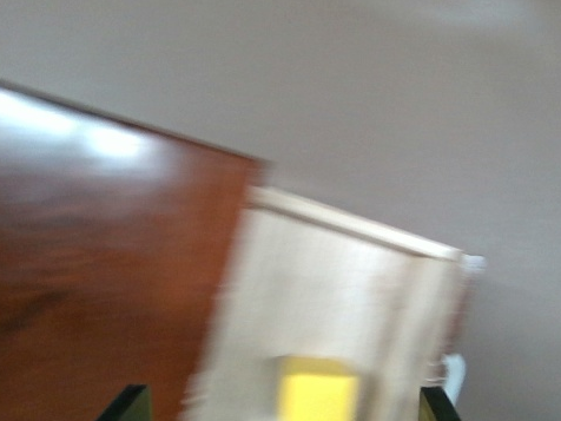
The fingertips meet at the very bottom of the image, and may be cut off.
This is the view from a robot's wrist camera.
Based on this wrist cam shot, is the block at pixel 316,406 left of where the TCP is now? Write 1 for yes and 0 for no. 0
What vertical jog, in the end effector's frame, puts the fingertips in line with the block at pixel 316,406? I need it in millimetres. 85 down
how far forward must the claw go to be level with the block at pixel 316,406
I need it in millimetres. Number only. 184
